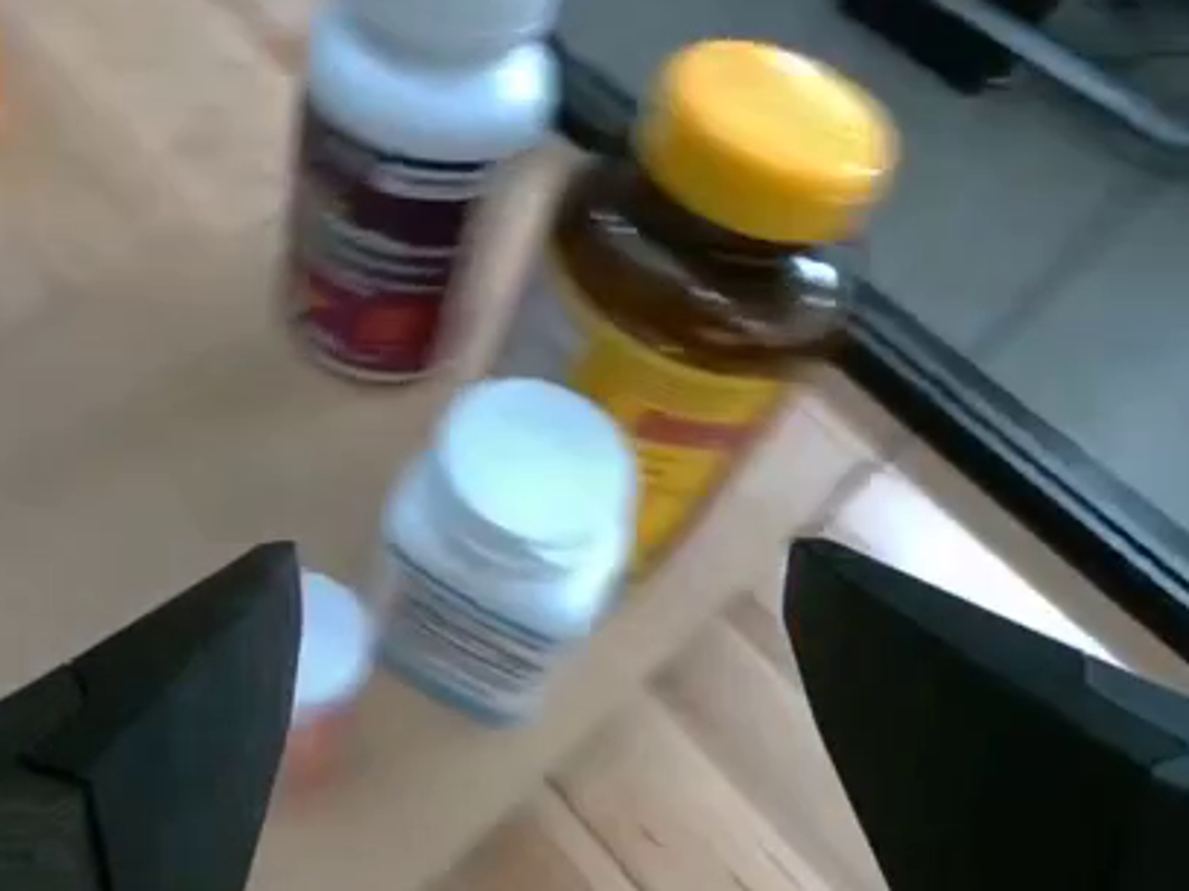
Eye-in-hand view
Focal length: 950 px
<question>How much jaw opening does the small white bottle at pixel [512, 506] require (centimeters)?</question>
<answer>approx. 4.9 cm</answer>
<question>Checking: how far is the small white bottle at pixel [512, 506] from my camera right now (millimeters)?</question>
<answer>approx. 176 mm</answer>
